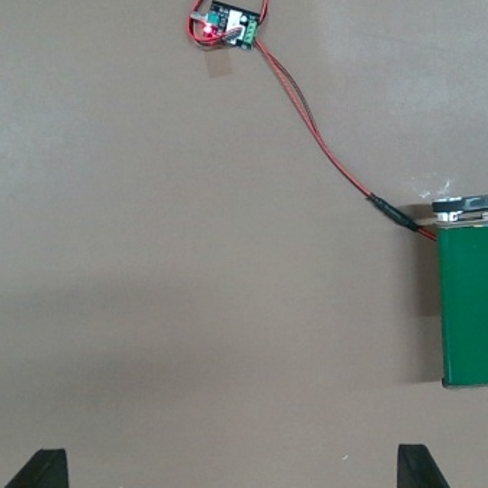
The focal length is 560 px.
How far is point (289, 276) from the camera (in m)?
0.58
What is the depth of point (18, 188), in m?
0.57
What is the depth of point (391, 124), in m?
0.56
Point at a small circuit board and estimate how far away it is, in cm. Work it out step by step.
Pixel: (227, 18)
Edge pixels: (207, 18), (256, 32)
Size in the image = √((256 - 207)² + (32 - 18)²) = 51 px
Actual size ≈ 4.9 cm
Distance = focal length × actual size / size in the image = 560 × 4.9 / 51 = 53.8 cm
